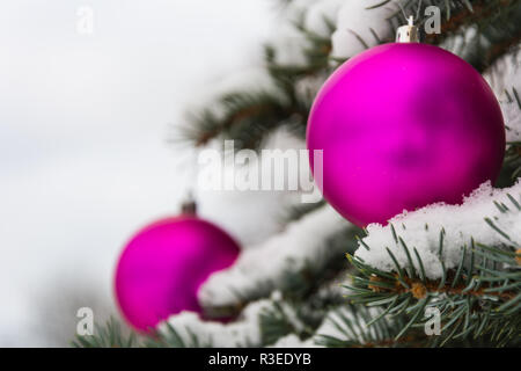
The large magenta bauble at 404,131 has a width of 7 cm.
